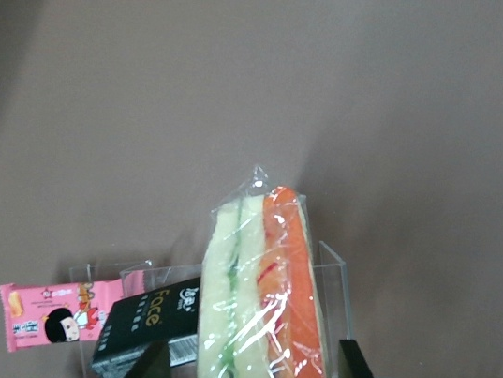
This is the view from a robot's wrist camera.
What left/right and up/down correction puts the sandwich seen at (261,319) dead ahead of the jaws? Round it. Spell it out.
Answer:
Right: zero centimetres and up: two centimetres.
